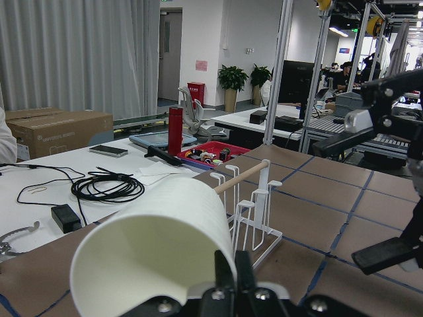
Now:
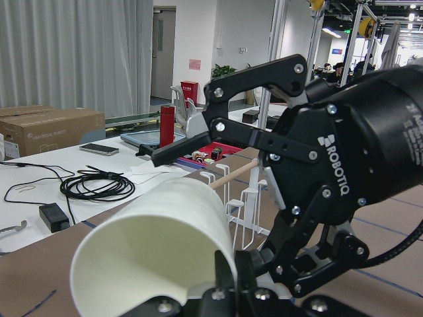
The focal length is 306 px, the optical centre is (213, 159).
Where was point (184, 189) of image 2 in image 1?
moved
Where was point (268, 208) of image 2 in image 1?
[278, 209]
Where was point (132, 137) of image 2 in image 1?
[141, 139]
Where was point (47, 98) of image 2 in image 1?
[56, 100]
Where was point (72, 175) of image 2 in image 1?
[82, 176]
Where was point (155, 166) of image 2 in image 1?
moved
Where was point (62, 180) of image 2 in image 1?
[73, 182]
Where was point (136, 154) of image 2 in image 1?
[145, 156]
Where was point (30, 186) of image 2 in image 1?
[42, 187]
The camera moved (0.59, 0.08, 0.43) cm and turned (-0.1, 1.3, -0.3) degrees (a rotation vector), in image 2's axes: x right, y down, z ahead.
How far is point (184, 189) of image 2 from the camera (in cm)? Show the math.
Same point in image 1: it moved, so can't triangulate
Estimated depth ~ 18.2 cm
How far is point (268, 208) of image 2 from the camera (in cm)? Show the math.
Same point in image 1: (278, 209)
Lens distortion: small
Corrected for the turn = (278, 209) rotated by (0.1, -1.3, 0.3) degrees = (271, 209)
Shift in x = 271 - 268 = 3 px, too small to triangulate
Estimated depth ~ 85.3 cm
